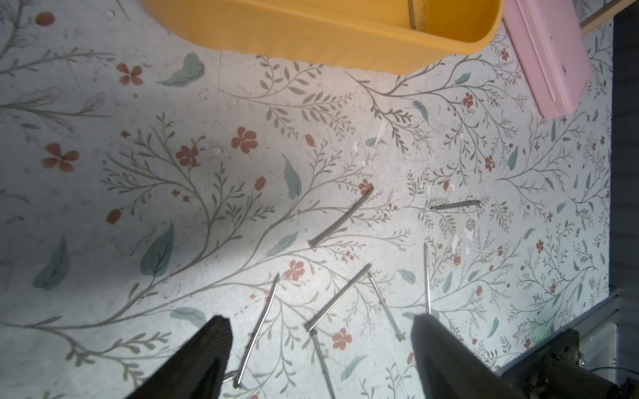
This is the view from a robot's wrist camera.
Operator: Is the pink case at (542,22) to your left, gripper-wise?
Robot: no
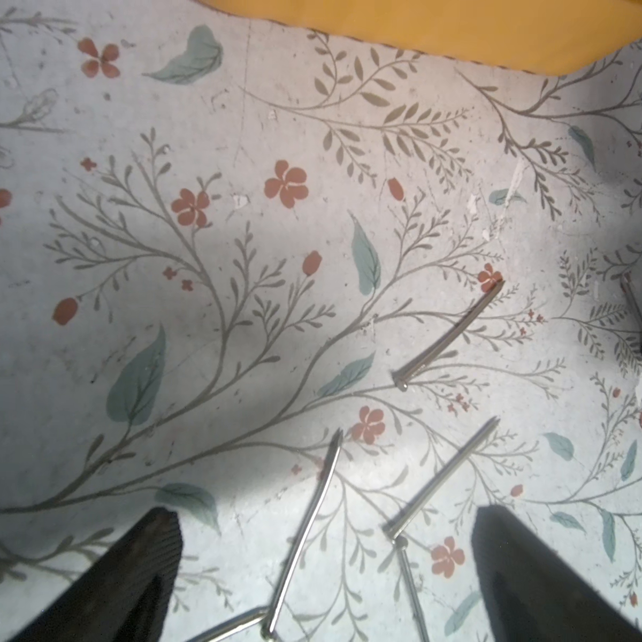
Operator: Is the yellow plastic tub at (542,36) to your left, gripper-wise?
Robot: no
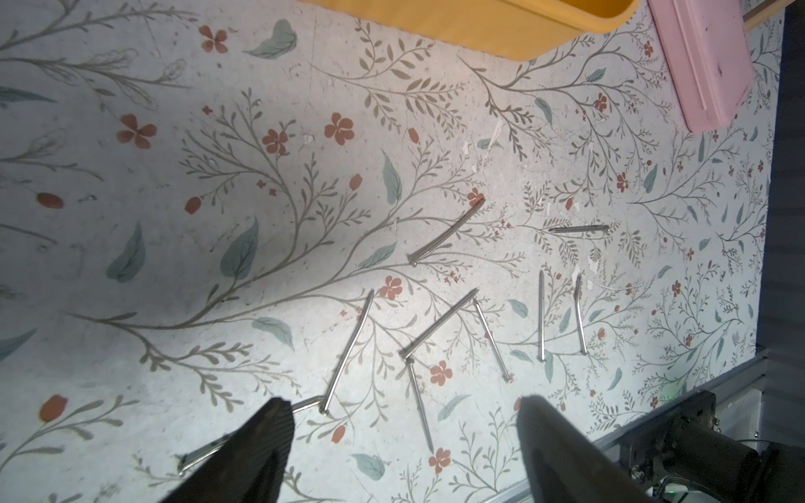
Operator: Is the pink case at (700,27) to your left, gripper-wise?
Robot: no
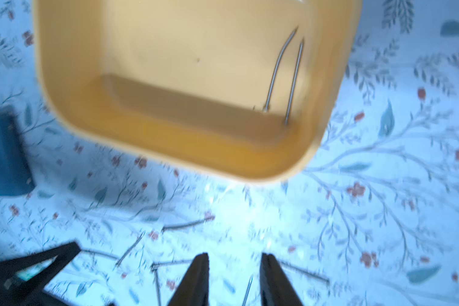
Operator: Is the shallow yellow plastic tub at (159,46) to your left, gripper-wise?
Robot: yes
